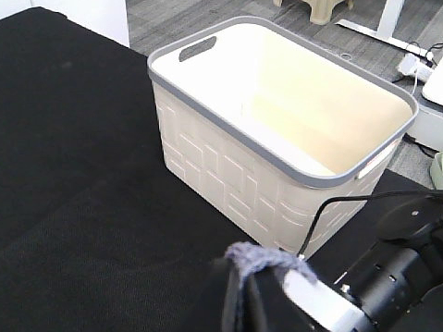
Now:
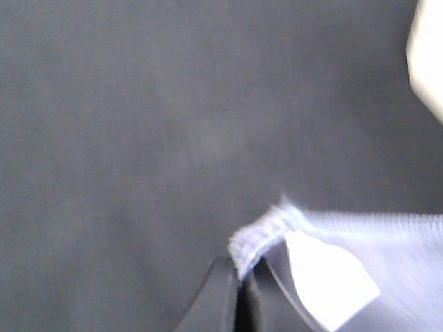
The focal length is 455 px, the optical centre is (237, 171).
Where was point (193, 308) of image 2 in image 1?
on the gripper
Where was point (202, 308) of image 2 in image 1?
on the gripper
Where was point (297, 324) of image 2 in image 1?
on the gripper
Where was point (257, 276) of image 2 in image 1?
on the gripper
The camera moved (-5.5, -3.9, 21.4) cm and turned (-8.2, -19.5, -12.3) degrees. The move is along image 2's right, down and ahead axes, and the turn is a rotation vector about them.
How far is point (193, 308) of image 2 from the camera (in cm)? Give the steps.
Match in image 1: it moves with the camera, so can't triangulate
Estimated depth ≈ 9.0 cm
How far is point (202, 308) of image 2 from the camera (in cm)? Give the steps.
Match in image 1: it moves with the camera, so can't triangulate
Estimated depth ≈ 9.0 cm
